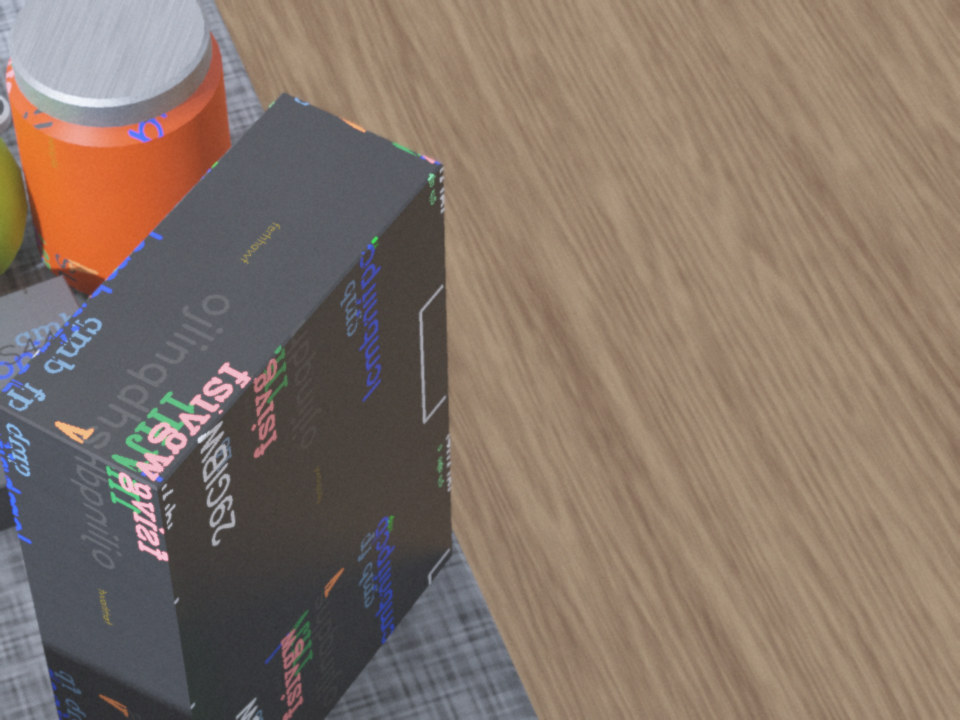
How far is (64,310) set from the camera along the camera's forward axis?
3.650 feet

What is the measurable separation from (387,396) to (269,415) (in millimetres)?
83

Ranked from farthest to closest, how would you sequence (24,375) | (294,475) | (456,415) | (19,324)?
(456,415), (19,324), (294,475), (24,375)

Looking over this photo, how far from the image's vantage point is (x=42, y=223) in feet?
3.709

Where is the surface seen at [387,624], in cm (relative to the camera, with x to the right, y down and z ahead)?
(-3.4, 9.6, 103.8)

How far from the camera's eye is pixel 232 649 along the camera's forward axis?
0.921 m

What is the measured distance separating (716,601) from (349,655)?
3.164ft

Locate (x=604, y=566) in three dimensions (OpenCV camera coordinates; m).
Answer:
(0.086, 0.143, 1.976)

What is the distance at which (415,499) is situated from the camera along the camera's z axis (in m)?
1.009

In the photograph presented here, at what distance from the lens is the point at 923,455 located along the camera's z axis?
203.6 centimetres

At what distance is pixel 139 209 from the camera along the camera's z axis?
1103mm

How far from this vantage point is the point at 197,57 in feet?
3.535

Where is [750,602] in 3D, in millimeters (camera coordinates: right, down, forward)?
(185, 166, 1956)

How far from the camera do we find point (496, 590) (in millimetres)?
1964

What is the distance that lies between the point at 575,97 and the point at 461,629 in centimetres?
126.0

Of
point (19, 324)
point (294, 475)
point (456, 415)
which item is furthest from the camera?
point (456, 415)

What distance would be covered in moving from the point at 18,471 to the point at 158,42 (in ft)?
0.873

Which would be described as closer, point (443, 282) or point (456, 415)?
point (443, 282)

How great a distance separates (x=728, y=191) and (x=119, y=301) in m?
1.370

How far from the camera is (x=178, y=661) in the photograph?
89.3 centimetres

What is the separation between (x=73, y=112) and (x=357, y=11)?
4.200 feet

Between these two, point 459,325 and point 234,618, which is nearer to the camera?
point 234,618

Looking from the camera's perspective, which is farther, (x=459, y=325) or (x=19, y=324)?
(x=459, y=325)
